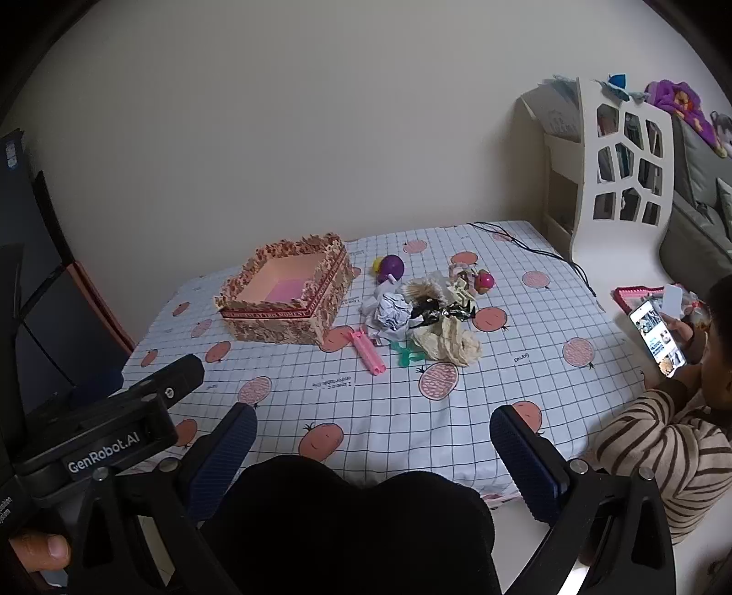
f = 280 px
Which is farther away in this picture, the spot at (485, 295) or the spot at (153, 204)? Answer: The spot at (153, 204) is the more distant one.
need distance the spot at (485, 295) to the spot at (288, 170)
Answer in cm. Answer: Close to 57.9 centimetres.
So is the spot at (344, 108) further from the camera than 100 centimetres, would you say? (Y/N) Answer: N
